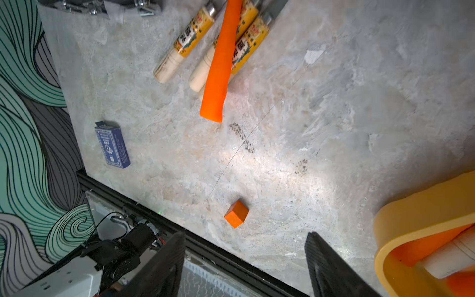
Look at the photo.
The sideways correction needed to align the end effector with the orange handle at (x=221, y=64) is 3 cm left.
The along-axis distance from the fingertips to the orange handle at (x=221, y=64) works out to 16 cm.
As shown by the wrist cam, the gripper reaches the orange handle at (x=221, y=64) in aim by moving up.
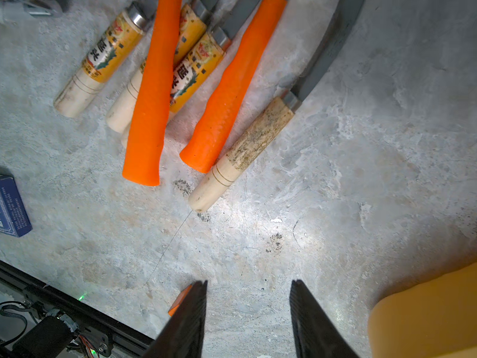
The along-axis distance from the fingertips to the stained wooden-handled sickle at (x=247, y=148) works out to 10 cm.
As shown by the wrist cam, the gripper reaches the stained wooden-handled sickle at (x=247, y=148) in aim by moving up.
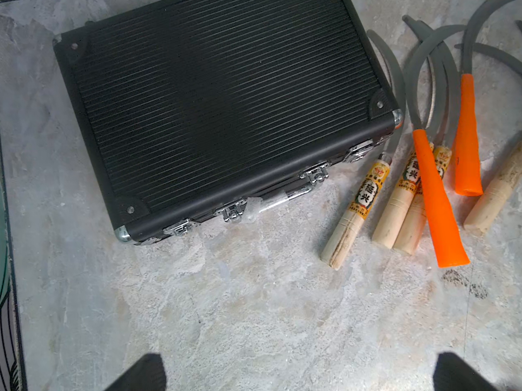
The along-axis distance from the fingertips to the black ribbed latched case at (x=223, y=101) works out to 22 cm.
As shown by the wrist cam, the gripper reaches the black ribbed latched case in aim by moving up.
